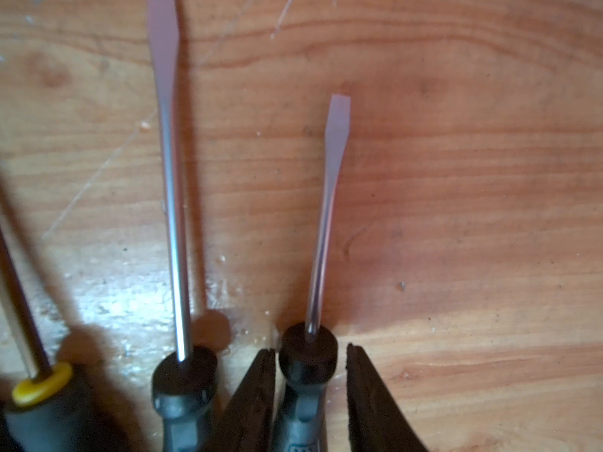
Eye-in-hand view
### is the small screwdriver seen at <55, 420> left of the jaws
Yes

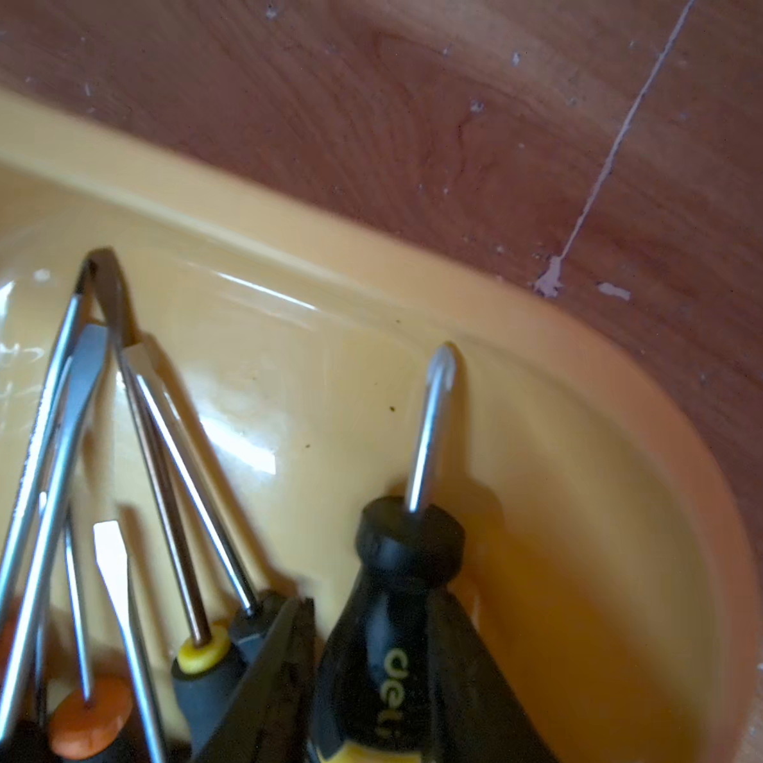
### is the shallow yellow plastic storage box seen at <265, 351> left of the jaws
Yes

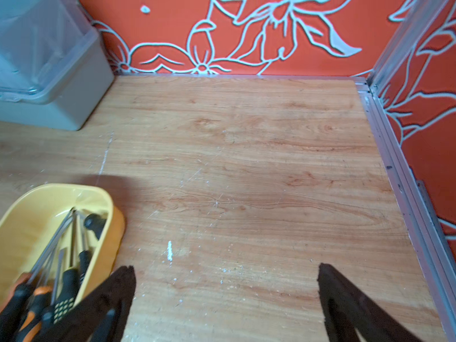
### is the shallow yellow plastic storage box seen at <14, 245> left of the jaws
Yes

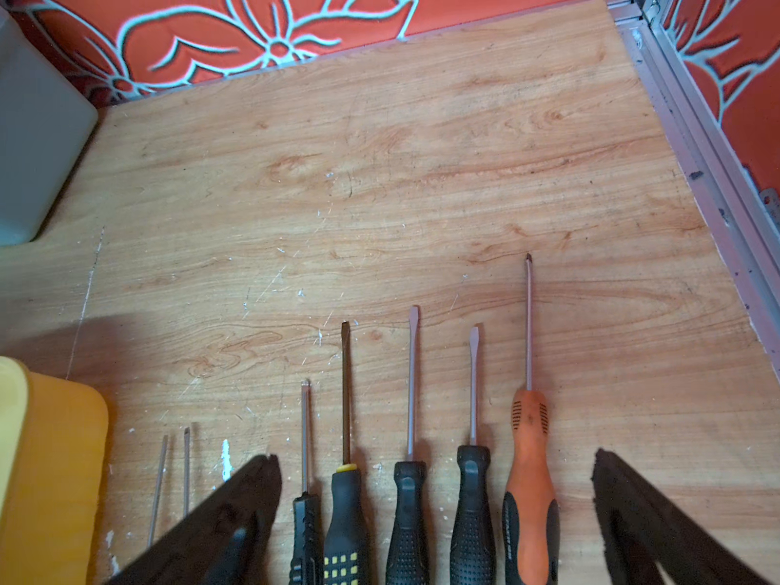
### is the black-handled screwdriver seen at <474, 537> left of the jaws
No

